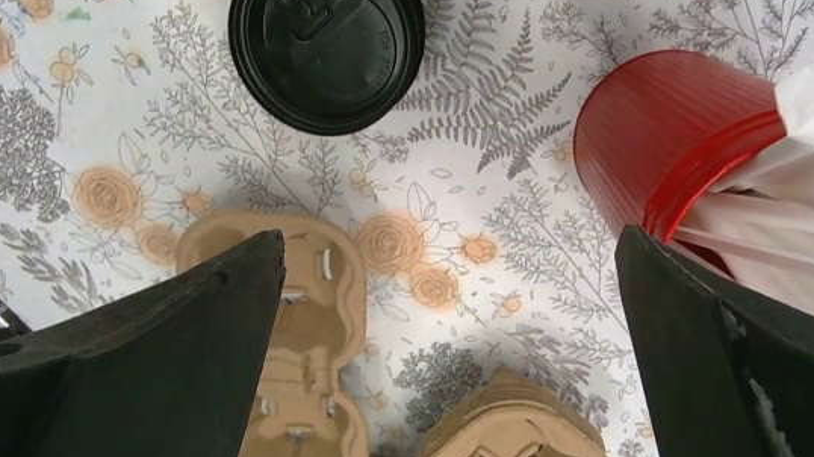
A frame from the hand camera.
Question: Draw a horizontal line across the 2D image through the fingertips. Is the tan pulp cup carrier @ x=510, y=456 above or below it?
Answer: Below.

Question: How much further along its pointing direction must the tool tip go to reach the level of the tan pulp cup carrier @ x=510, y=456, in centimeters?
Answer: 2.6 cm.

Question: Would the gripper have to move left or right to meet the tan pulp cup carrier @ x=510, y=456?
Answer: Right.

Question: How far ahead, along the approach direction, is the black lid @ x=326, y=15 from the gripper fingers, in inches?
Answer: 6.3 in.

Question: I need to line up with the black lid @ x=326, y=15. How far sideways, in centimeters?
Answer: Left 6.2 cm.

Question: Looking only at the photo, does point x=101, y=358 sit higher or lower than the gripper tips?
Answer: Lower.

